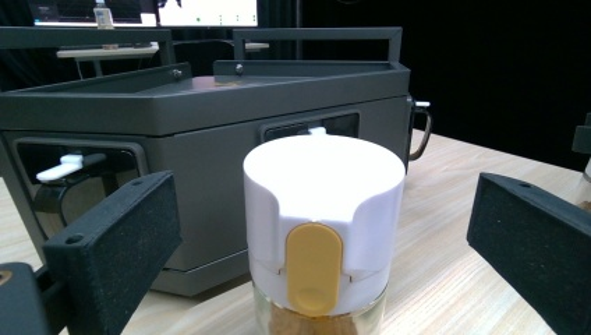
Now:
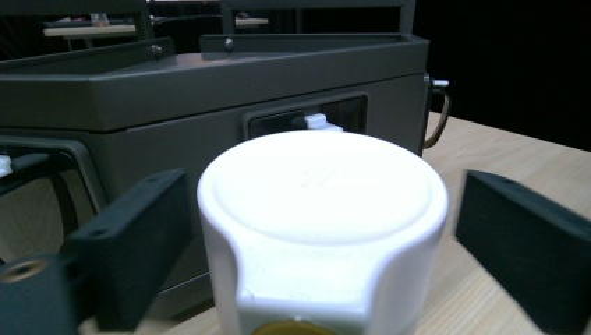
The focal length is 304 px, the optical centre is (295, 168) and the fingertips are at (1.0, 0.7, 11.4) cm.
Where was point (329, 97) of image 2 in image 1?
[328, 113]
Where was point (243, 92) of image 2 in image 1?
[261, 108]
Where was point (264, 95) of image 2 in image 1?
[276, 111]
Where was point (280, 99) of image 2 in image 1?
[288, 115]
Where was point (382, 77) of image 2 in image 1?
[372, 98]
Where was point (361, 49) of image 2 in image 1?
[354, 76]
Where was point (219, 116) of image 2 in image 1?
[242, 127]
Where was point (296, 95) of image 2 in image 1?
[300, 112]
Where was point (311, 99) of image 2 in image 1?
[313, 115]
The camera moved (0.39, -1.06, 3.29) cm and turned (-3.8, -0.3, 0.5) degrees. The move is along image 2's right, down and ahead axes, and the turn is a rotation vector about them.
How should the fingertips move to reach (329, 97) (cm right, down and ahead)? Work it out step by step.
In image 1: (328, 113)
Lens distortion: small
With the camera's turn undone = (328, 113) rotated by (3.8, 0.3, -0.5) degrees = (330, 92)
Disparity in y = 92 - 97 = -5 px, too small to triangulate
Estimated depth ~ 14.4 cm
Right of the camera = (x - centre x) * depth / focal length = (329 - 295) * 14.4 / 304 = 1.6 cm
Down from the camera = (y - centre y) * depth / focal length = (97 - 168) * 14.4 / 304 = -3.4 cm
Offset = (right, down, depth) - fingertips = (1.6, -3.4, 14.4) - (1.0, 0.7, 11.4) = (0.6, -4.1, 3.0) cm
Would the fingertips close on that exact spot? no
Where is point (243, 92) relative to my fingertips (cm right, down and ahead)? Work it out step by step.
In image 1: (261, 108)
Lens distortion: small
With the camera's turn undone = (261, 108) rotated by (3.8, 0.3, -0.5) degrees = (261, 87)
Disparity in x = 261 - 243 = 18 px
Pixels from centre = 261 - 295 = -34 px
Depth = (focal length * move right - pixels from centre * move ahead) / disparity = (304 * 0.39 - (-34) * 3.29) / 18 = (118.56 - (-111.86)) / 18 = 230.42 / 18 = 12.8 cm
Right of the camera = (x - centre x) * depth / focal length = (243 - 295) * 12.8 / 304 = -2.2 cm
Down from the camera = (y - centre y) * depth / focal length = (92 - 168) * 12.8 / 304 = -3.2 cm
Offset = (right, down, depth) - fingertips = (-2.2, -3.2, 12.8) - (1.0, 0.7, 11.4) = (-3.2, -3.9, 1.4) cm
Would the fingertips close on that exact spot? no
